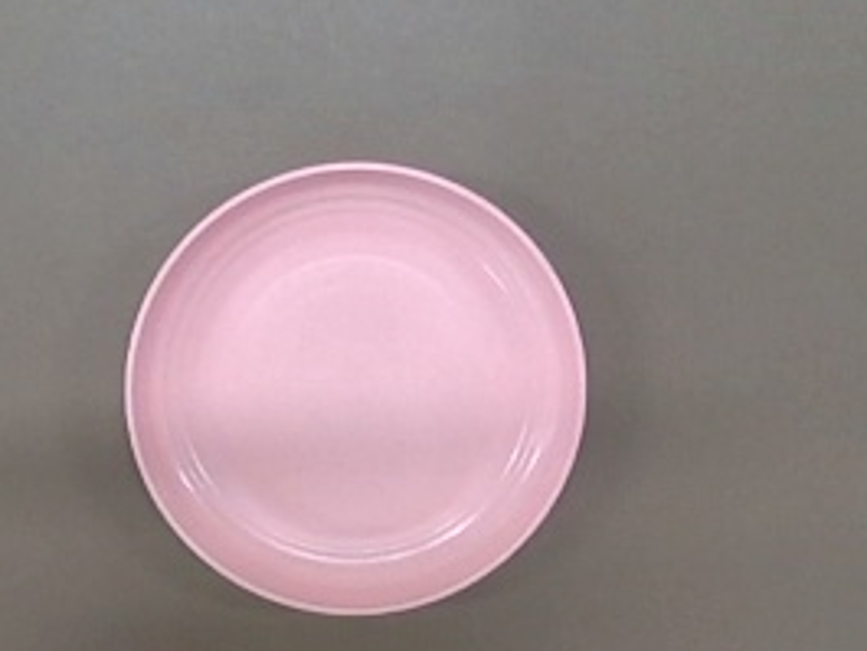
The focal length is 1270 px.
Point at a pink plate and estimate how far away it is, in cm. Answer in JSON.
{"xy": [354, 361], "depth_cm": 56.4}
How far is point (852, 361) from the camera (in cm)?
56.5
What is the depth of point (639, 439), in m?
0.575
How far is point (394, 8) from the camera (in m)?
0.526
